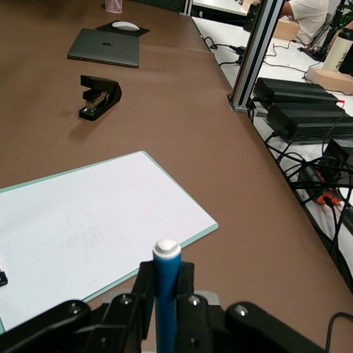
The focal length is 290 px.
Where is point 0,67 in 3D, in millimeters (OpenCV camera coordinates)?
(-443, -274, 731)

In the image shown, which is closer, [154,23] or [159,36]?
[159,36]

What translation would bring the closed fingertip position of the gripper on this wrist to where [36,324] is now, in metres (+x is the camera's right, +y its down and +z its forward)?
(-0.046, -0.007, -0.059)

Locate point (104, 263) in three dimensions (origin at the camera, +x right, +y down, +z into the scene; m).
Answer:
(-0.091, 0.110, 0.363)

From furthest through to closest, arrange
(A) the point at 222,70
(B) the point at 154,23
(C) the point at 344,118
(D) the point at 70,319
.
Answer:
(B) the point at 154,23 → (A) the point at 222,70 → (C) the point at 344,118 → (D) the point at 70,319

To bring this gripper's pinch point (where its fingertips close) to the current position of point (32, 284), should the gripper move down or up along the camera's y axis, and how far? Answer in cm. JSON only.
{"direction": "down", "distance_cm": 6.2}

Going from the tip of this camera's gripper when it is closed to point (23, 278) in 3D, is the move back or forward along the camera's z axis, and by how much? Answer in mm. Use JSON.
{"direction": "forward", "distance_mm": 166}

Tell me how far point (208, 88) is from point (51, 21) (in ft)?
2.314

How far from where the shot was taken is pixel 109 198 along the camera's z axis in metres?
0.450

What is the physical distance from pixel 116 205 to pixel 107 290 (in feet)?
0.457

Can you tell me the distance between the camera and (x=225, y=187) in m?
0.526

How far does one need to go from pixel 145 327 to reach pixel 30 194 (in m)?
0.364

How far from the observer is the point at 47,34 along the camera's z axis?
3.250 feet

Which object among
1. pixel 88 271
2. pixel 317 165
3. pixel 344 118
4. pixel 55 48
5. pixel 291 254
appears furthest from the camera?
pixel 55 48

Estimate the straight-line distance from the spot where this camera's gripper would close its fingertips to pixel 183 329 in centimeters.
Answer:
7.0

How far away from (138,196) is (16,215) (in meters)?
0.174

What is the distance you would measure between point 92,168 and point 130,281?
22.4cm

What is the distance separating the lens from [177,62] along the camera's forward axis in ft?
3.312

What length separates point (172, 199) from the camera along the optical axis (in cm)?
47.4

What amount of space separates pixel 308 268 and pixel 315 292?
40 millimetres

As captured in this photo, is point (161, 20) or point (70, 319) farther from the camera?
point (161, 20)

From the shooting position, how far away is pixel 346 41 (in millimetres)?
1166

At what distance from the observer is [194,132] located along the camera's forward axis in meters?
0.659

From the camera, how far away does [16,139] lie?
0.525 m

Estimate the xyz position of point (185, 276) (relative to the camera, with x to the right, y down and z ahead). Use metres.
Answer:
(0.005, 0.050, 0.140)

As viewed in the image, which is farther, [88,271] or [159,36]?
[159,36]

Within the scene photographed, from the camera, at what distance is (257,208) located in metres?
0.498
